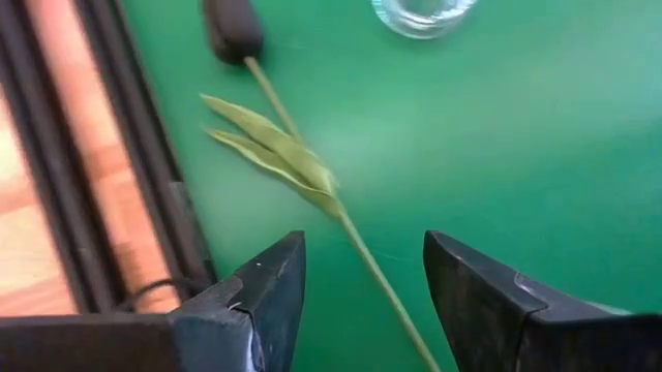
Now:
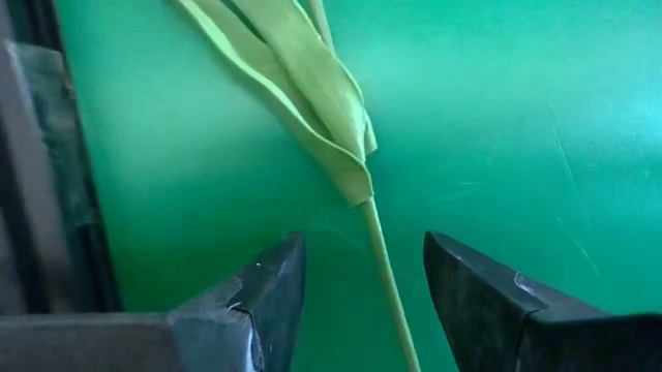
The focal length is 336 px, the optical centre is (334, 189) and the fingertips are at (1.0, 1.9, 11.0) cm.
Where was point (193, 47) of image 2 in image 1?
[241, 163]
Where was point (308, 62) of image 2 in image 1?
[295, 156]
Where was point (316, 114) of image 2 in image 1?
[304, 178]
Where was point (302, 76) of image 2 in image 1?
[293, 163]
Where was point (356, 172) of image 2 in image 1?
[329, 199]
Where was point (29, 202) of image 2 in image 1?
[188, 257]
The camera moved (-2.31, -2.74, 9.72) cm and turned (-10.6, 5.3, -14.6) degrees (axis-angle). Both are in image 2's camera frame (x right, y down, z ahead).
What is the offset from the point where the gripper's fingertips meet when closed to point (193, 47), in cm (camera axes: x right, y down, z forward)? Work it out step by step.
In image 1: (241, 163)
Lens distortion: small
With the camera's turn undone = (241, 163) rotated by (10.6, -5.3, 14.6) degrees = (221, 69)
Disparity in x = 221 − 193 = 28 px
Pixels from centre = 221 − 334 = -113 px
Depth = (focal length × move right − pixels from centre × move ahead) ÷ disparity = (336 × (-2.31) − (-113) × 9.72) ÷ 28 = (-776.16 − (-1098.36)) ÷ 28 = 322.2 ÷ 28 = 11.5 cm
Right of the camera = (x − centre x) × depth ÷ focal length = (193 − 334) × 11.5 ÷ 336 = -4.8 cm
Down from the camera = (y − centre y) × depth ÷ focal length = (47 − 189) × 11.5 ÷ 336 = -4.9 cm
Offset = (right, down, depth) − fingertips = (-4.8, -4.9, 11.5) − (1.0, 1.9, 11.0) = (-5.8, -6.8, 0.5) cm
Would the fingertips close on that exact spot? no
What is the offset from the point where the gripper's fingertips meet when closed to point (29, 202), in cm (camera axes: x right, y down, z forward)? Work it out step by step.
In image 1: (188, 257)
Lens distortion: small
With the camera's turn undone = (188, 257) rotated by (10.6, -5.3, 14.6) degrees = (146, 152)
Disparity in x = 146 − 29 = 117 px
Pixels from centre = 146 − 334 = -188 px
Depth = (focal length × move right − pixels from centre × move ahead) ÷ disparity = (336 × (-2.31) − (-188) × 9.72) ÷ 117 = (-776.16 − (-1827.36)) ÷ 117 = 1051.2 ÷ 117 = 9.0 cm
Right of the camera ≈ -8.3 cm
Down from the camera ≈ 0.3 cm
Offset = (right, down, depth) − fingertips = (-8.3, 0.3, 9.0) − (1.0, 1.9, 11.0) = (-9.3, -1.6, -2.0) cm
Would the fingertips close on that exact spot? no
